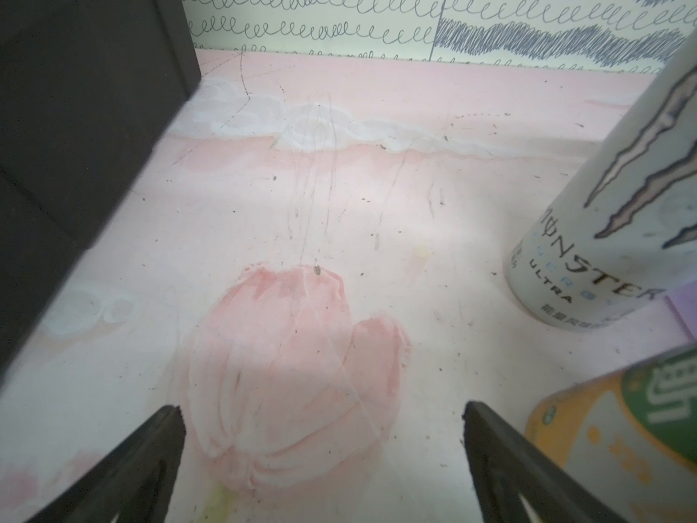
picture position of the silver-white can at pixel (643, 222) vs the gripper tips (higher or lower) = higher
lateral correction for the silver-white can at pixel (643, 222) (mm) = 114 right
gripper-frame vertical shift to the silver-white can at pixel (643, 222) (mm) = 51 up
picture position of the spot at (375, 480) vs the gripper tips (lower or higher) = lower
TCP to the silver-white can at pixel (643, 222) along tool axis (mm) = 35
